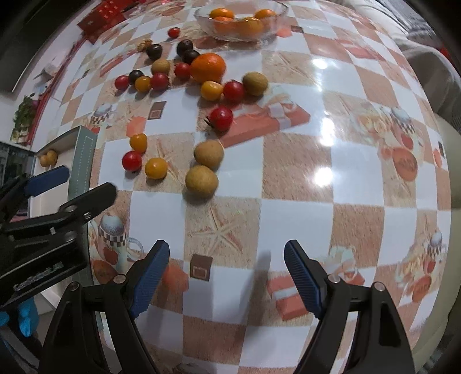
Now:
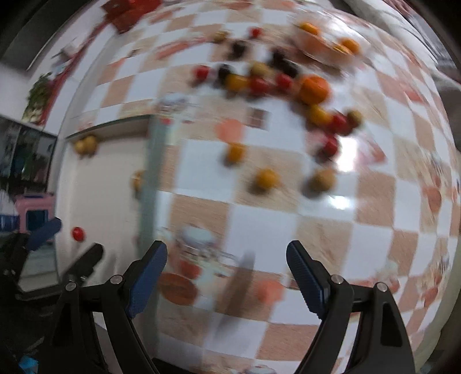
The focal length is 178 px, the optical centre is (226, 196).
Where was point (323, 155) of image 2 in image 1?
[215, 129]
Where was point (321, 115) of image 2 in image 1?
[210, 89]
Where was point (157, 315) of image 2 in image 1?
hidden
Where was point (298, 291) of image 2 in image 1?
[201, 280]
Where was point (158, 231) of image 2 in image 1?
[87, 223]
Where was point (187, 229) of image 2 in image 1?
[105, 218]
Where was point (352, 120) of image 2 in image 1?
[252, 84]
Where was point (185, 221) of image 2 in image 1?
[104, 211]
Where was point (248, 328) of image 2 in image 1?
[165, 319]
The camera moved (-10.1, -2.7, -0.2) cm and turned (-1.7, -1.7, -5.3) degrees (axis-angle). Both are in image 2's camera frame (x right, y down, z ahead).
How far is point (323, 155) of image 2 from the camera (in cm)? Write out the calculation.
Match in image 1: (215, 129)
Lens distortion: too large to triangulate
Estimated depth ≈ 16.6 cm
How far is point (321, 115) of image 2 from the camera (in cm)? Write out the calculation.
Match in image 1: (210, 89)
Lens distortion: too large to triangulate
Estimated depth ≈ 15.4 cm
